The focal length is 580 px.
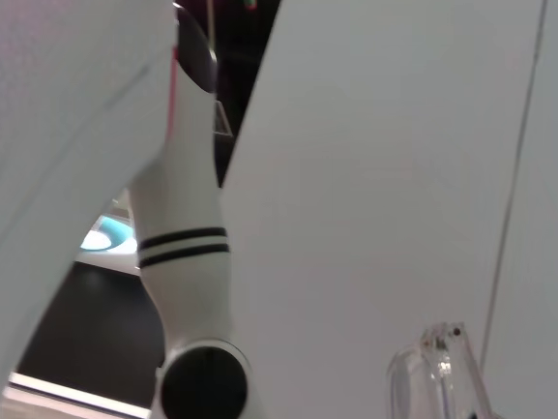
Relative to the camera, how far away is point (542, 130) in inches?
28.37

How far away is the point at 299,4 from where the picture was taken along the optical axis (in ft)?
2.66

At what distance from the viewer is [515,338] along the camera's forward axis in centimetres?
63.7

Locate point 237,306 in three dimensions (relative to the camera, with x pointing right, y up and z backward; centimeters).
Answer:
(-4.6, -10.7, -64.9)

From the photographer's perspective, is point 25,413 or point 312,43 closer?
point 312,43

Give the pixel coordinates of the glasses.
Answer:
[441,384]

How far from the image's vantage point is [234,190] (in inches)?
27.56

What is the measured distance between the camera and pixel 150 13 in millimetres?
298

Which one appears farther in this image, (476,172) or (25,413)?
(25,413)

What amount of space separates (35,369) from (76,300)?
482 millimetres

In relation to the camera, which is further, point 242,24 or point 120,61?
point 242,24

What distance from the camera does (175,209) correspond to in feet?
1.31

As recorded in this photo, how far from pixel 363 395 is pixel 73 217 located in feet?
1.41

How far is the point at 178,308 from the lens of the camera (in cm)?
39.7

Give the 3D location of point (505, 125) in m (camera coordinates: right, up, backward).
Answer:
(0.282, 0.105, -0.727)

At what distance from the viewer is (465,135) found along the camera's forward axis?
72.3 cm

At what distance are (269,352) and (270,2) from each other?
100.75 inches

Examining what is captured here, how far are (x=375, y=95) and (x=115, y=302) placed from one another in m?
3.52
